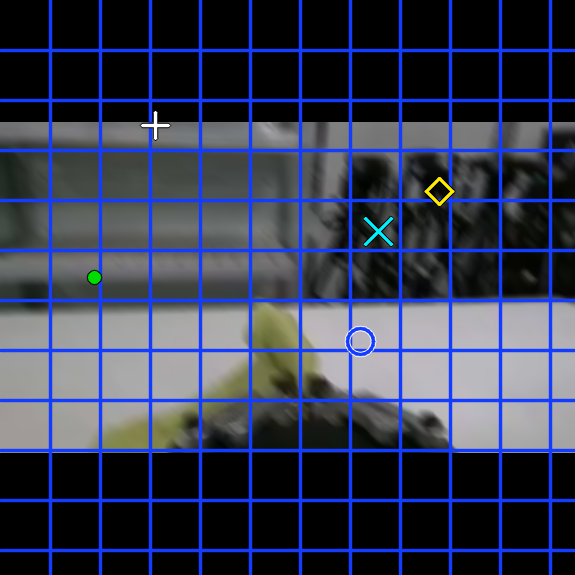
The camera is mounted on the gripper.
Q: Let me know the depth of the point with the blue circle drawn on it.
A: 1.8 ft
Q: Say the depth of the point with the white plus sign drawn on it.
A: 4.1 ft
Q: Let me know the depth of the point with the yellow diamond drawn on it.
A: 4.2 ft
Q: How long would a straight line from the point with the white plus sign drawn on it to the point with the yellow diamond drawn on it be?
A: 3.3 ft
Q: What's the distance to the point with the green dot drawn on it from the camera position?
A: 3.3 ft
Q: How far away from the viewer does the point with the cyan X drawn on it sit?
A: 3.7 ft
